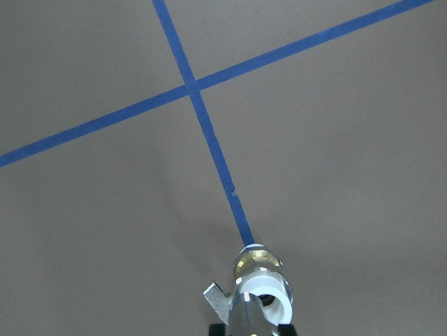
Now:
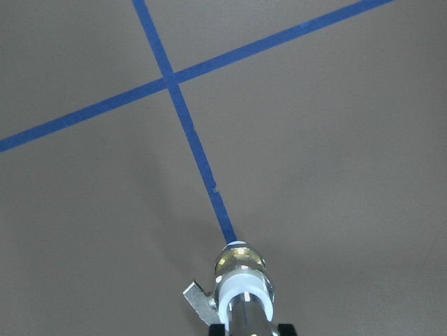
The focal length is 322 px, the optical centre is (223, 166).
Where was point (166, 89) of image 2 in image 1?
[188, 96]
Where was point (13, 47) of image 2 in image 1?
[43, 56]
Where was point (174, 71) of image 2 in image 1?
[195, 79]
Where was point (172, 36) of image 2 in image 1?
[194, 44]
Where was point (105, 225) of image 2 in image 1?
[128, 226]
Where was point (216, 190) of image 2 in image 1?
[234, 193]
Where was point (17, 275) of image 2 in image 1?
[44, 273]
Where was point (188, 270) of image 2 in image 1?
[207, 271]
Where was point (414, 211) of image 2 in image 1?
[431, 217]
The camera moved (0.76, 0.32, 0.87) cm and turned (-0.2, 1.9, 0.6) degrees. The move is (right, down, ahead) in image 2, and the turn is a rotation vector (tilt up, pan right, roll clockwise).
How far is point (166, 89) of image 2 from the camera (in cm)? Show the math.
Match in image 1: (188, 96)
Lens distortion: small
Corrected for the turn = (188, 96) rotated by (0.2, -1.9, -0.6) degrees = (176, 95)
Shift in x = 176 - 166 = 10 px
Pixels from centre = 176 - 223 = -47 px
Depth = (focal length * move right - pixels from centre * move ahead) / shift = (322 * 0.76 - (-47) * 0.87) / 10 = (244.72 - (-40.89)) / 10 = 285.61 / 10 = 28.6 cm
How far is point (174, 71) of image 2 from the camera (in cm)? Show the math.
Match in image 1: (195, 79)
Lens distortion: small
Corrected for the turn = (195, 79) rotated by (0.2, -1.9, -0.6) degrees = (183, 78)
Shift in x = 183 - 174 = 9 px, too small to triangulate
Depth ≈ 28.2 cm
